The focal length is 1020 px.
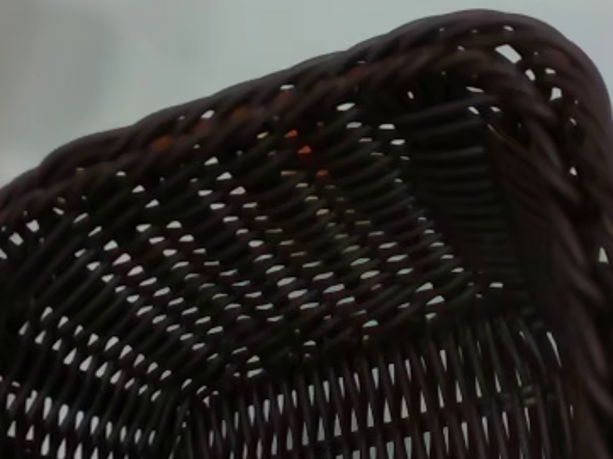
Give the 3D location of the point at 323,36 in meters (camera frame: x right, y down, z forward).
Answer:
(0.008, -0.094, 0.503)

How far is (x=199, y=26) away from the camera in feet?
1.682

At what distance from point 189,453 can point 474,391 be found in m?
0.110

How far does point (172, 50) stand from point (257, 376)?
18.7 centimetres

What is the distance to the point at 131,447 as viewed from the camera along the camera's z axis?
1.230 feet

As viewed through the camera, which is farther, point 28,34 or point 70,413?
point 28,34

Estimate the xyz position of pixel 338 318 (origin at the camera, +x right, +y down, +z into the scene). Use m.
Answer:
(0.012, 0.033, 0.382)

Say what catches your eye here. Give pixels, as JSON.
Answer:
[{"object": "basket", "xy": [610, 362]}]

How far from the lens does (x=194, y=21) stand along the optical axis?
0.514 meters

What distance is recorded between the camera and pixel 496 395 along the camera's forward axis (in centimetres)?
36.0

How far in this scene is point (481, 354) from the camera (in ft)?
1.217

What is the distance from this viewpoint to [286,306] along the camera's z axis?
37.6cm

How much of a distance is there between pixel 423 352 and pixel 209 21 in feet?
0.722

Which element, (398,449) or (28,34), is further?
(28,34)

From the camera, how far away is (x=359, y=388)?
1.240ft

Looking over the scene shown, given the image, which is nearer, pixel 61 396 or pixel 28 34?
pixel 61 396

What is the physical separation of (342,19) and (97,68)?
119mm

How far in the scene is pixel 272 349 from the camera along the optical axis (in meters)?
0.392
